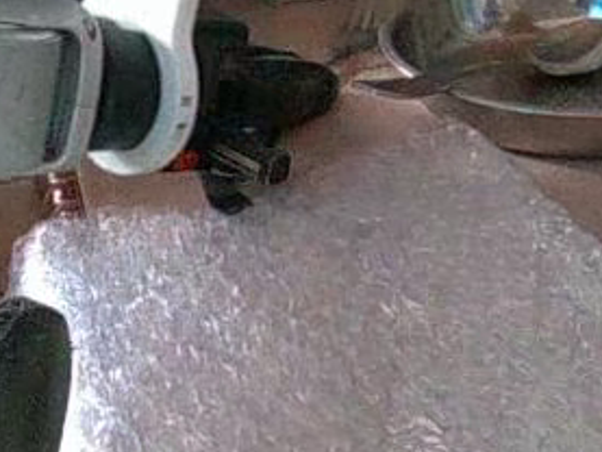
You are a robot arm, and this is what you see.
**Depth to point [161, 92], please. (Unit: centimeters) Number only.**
30.4

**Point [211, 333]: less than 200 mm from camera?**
No

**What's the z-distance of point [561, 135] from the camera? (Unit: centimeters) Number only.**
33.6

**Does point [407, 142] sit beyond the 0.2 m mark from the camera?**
Yes

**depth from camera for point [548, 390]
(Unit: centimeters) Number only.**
22.4

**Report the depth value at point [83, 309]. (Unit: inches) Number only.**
11.0

